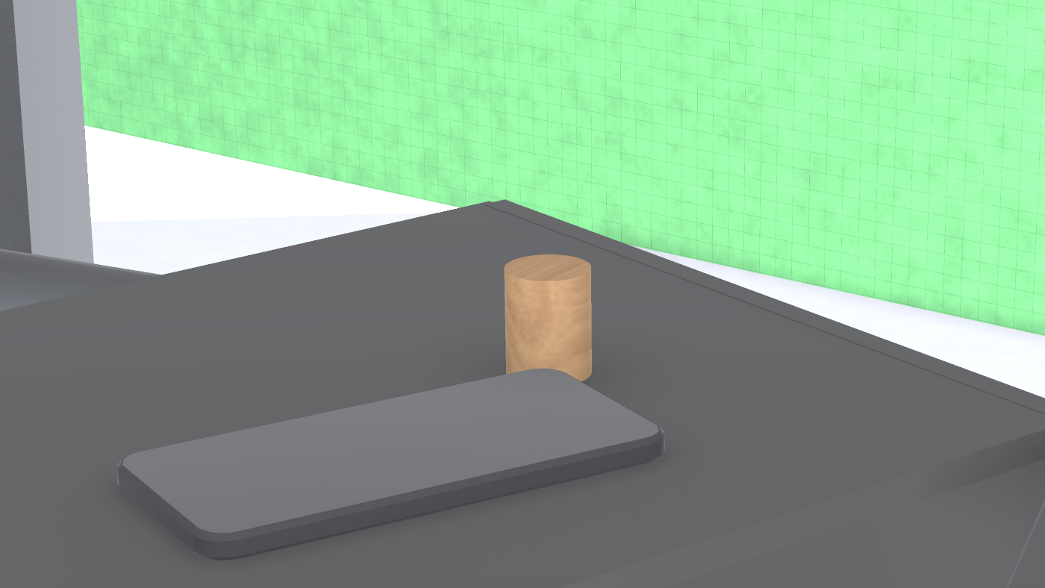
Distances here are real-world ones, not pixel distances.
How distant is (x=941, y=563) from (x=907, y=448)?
93 mm

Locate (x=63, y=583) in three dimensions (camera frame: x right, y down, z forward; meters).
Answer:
(-0.128, 0.081, 0.775)

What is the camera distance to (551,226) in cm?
108.9

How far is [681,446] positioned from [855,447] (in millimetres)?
54

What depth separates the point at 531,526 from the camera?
31.84 inches

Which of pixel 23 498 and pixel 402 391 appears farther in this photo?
pixel 402 391

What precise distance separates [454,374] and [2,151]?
2847 mm

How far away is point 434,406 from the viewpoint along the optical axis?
880 millimetres

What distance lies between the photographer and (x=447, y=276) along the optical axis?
1033 mm

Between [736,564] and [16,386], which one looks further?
[736,564]

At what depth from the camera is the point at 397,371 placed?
3.068 ft

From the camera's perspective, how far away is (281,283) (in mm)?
1028

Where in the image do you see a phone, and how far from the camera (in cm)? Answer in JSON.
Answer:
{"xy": [384, 462], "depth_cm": 83.6}

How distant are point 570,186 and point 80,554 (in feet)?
16.016

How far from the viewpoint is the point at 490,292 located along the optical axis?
39.91 inches

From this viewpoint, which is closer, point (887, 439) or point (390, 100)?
point (887, 439)

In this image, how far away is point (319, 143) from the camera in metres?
6.086

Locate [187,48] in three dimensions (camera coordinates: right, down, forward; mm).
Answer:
(-754, -553, 6272)
